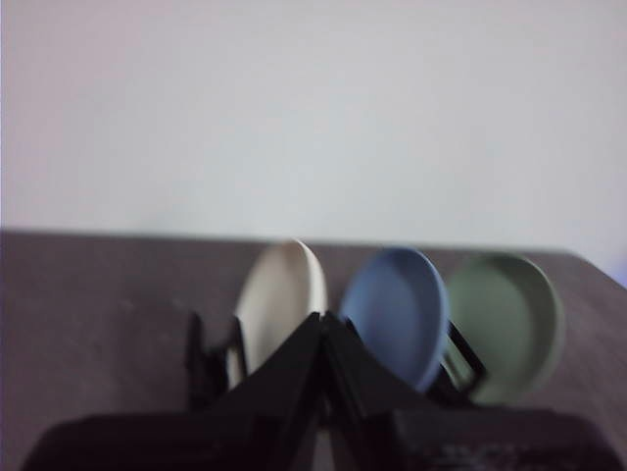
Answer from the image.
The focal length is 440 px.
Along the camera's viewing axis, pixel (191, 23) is 64.2 centimeters out.
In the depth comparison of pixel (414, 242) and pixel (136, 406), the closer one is pixel (136, 406).
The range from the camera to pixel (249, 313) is 54.4 centimeters.
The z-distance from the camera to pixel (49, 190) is 70.1 centimeters.
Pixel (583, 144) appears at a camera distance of 93.9 centimeters.
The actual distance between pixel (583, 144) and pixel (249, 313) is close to 80.3 centimeters.
